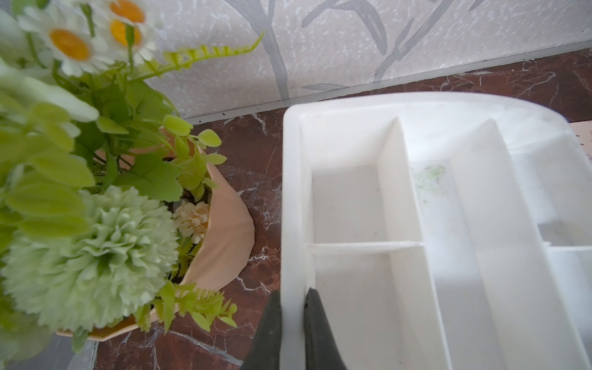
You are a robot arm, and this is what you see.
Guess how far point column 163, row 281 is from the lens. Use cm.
About 12.0cm.

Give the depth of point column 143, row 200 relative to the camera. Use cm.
Somewhere near 11.0cm.

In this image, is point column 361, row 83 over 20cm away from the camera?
yes

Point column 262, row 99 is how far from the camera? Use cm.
Approximately 47.5cm.

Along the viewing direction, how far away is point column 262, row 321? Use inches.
It's about 3.0in away.

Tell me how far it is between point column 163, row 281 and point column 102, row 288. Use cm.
Approximately 3.1cm.

